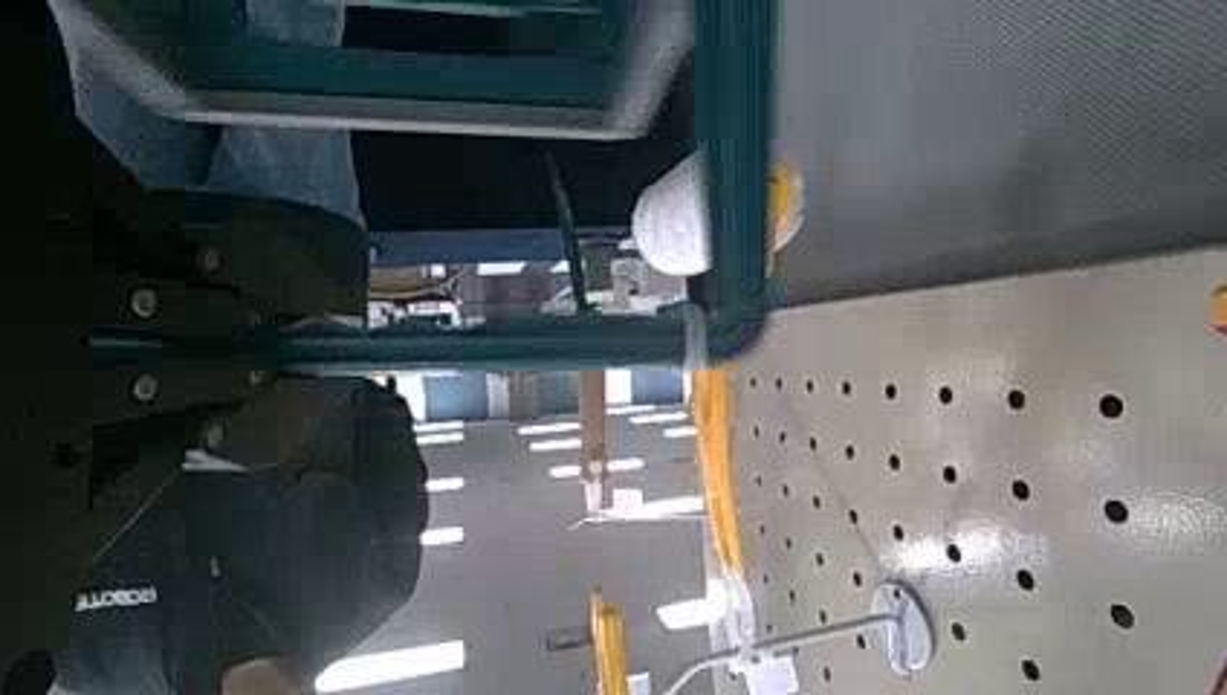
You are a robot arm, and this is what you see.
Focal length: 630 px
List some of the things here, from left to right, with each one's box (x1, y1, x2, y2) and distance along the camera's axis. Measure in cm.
1. yellow handled tool: [590, 588, 628, 695], 38.2 cm
2. white metal hook: [663, 582, 935, 695], 25.2 cm
3. yellow handled tool: [692, 365, 747, 576], 22.5 cm
4. white pegboard: [735, 252, 1227, 695], 19.1 cm

